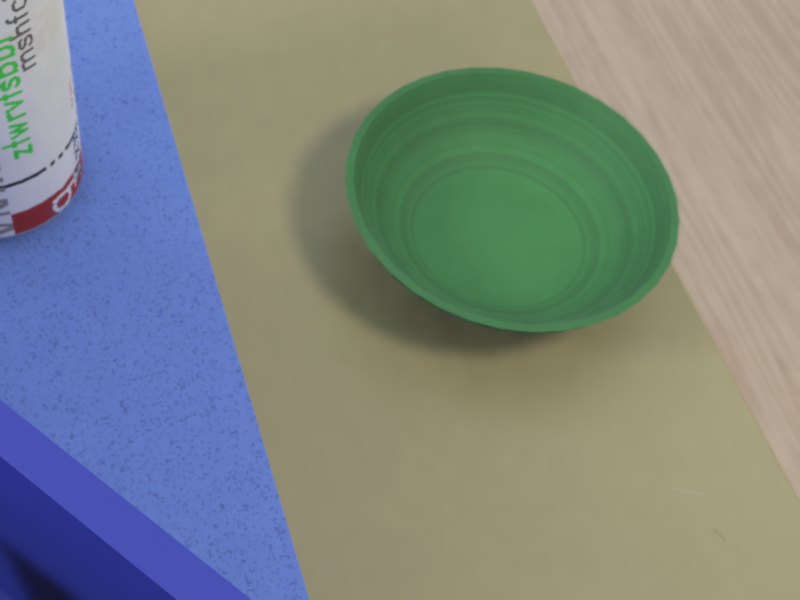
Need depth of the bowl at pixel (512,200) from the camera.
about 18.1 in

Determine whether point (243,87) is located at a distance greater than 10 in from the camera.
yes

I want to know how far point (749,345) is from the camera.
about 47.7 in

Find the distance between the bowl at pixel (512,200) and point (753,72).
about 43.1 in

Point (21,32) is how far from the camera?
about 13.8 in

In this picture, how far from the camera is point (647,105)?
about 54.8 in

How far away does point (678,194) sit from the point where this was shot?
about 51.9 in

